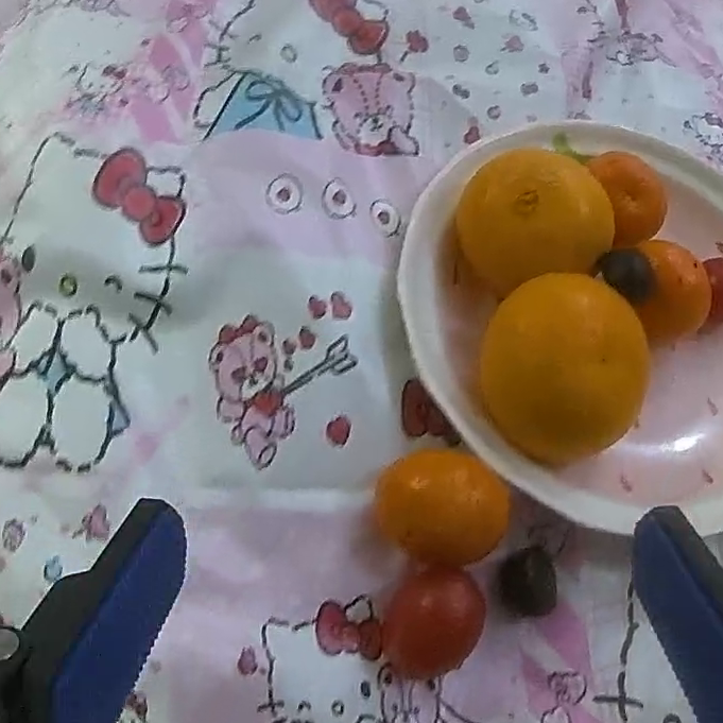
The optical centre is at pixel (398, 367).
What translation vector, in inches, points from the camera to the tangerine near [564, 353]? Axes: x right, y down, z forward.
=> (2.0, 0.2, 8.1)
